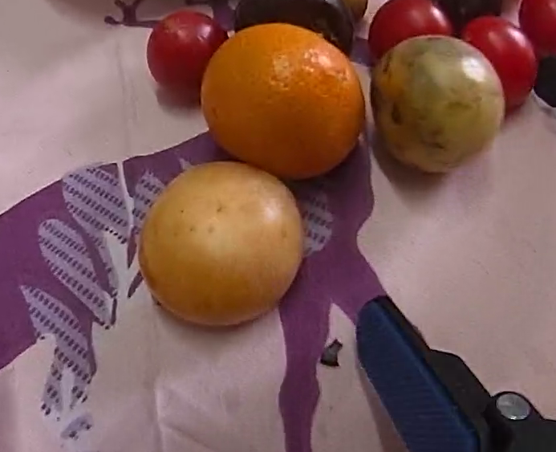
How far is the yellow-orange round fruit at (x=220, y=243) to the pink tablecloth at (x=18, y=135)?
[A] 62 mm
[B] 110 mm
Answer:
[B] 110 mm
Please give distance of the spot at (x=200, y=315) from the big orange at (x=282, y=100).
[A] 57 mm
[B] 115 mm
[C] 28 mm
Answer:
[A] 57 mm
Which of the big orange at (x=282, y=100) or the pink tablecloth at (x=18, y=135) is the shorter distance from the camera?
[A] the pink tablecloth
[B] the big orange
Answer:
[B] the big orange
At what distance from the camera does the spot at (x=244, y=355) appear?
[A] 252 mm
[B] 129 mm
Answer:
[B] 129 mm
How far off is the yellow-orange round fruit at (x=220, y=243) from whoever took this picture?
[A] 174 mm
[B] 50 mm
[C] 76 mm
[D] 115 mm
Answer:
[D] 115 mm
Is the spot at (x=521, y=306) less than 70 mm out from the lens?
[A] Yes
[B] No
Answer:
[B] No
Find the distance between the spot at (x=330, y=210) and the camera.
[A] 148 mm
[B] 93 mm
[C] 58 mm
[D] 235 mm
Answer:
[A] 148 mm
